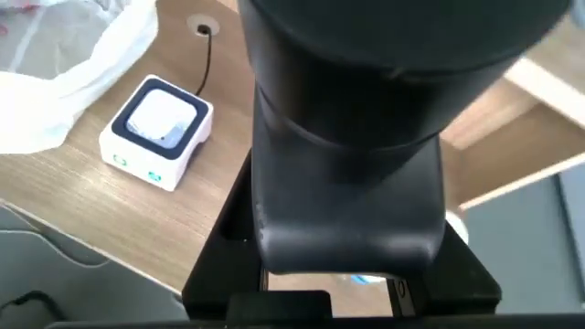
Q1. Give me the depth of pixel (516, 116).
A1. 537 mm.

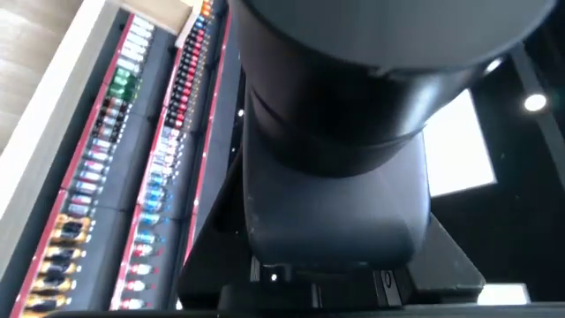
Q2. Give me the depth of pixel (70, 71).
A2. 412 mm.

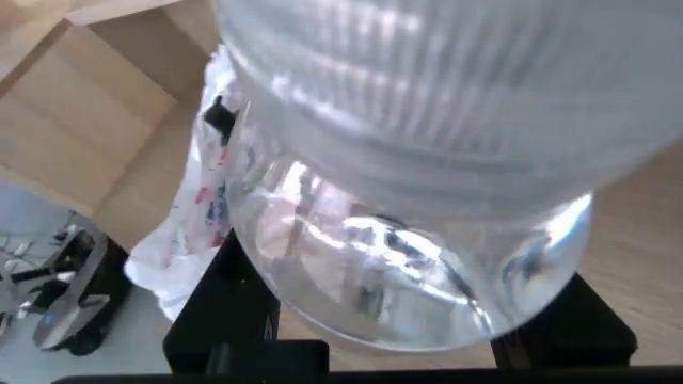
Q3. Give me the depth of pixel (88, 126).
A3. 744 mm.

